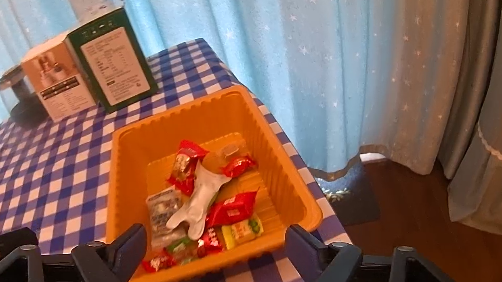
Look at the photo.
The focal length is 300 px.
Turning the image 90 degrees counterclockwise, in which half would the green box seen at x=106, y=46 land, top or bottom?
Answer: bottom
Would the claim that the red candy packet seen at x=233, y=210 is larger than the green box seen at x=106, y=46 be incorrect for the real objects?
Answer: yes
